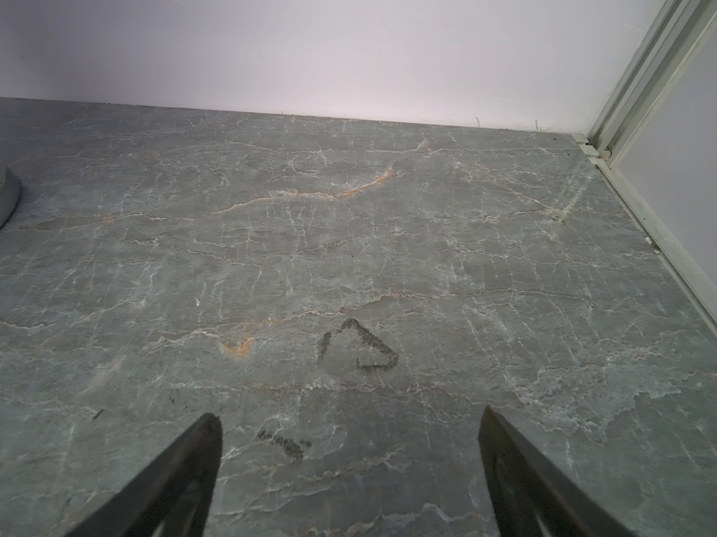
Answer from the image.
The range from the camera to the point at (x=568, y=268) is 239 mm.
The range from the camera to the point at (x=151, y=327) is 196 mm.
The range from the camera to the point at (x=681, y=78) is 320 mm.
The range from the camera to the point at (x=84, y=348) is 185 mm.
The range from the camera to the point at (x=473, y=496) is 149 mm.
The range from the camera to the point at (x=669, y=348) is 200 mm.
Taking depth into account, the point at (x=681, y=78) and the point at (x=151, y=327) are 540 mm apart.
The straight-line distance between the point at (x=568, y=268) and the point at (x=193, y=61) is 473 mm.
